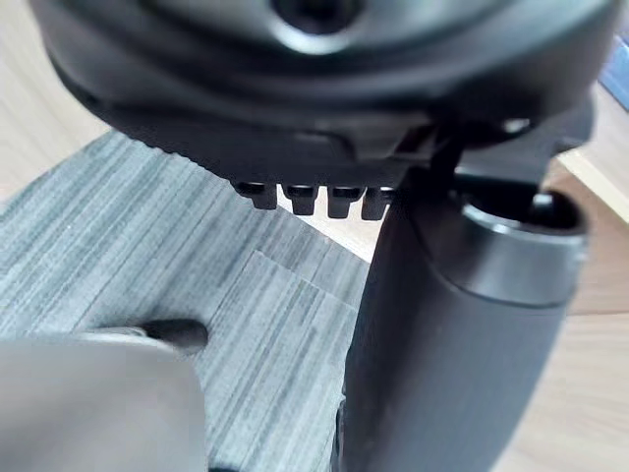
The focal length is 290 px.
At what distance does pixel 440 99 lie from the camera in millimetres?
42

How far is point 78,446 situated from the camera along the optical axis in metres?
0.130

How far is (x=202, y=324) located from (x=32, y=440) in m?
0.445

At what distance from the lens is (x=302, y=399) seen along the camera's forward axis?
58.0 centimetres

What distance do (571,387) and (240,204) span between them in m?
0.670

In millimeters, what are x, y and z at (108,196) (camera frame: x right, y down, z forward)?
(-399, -102, 532)

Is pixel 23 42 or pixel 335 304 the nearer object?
pixel 23 42

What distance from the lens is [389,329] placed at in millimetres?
52

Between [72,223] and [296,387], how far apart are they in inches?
19.86

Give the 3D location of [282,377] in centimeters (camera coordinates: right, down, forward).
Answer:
(-8.8, 24.8, 57.6)

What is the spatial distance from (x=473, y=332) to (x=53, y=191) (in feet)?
2.260

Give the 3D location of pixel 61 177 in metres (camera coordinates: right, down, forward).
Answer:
(-0.470, -0.132, 0.511)

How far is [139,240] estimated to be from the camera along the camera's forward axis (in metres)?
0.537

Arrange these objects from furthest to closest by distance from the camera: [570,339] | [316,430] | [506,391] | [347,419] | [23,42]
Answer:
[316,430] > [570,339] > [23,42] > [347,419] > [506,391]

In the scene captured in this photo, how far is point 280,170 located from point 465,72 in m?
0.040

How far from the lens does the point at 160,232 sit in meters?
0.552

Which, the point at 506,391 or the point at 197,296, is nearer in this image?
the point at 506,391

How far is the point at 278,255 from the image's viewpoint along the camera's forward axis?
621 millimetres

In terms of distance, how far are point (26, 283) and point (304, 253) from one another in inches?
18.74

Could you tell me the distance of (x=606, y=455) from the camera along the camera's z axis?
0.383m

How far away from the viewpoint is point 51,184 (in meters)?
0.504

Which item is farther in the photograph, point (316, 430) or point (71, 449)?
point (316, 430)

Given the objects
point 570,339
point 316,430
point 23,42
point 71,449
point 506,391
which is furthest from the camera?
point 316,430
